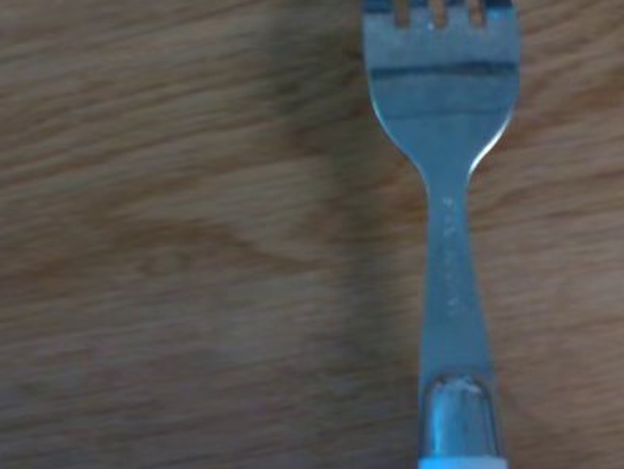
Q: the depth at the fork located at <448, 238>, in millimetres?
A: Its depth is about 160 millimetres.
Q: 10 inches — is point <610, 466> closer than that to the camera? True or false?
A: True.
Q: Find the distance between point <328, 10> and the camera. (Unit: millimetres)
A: The depth is 199 millimetres.
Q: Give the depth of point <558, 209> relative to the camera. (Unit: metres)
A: Maybe 0.180 metres.
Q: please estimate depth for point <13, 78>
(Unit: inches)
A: Estimated at 7.6 inches.
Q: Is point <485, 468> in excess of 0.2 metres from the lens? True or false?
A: False.
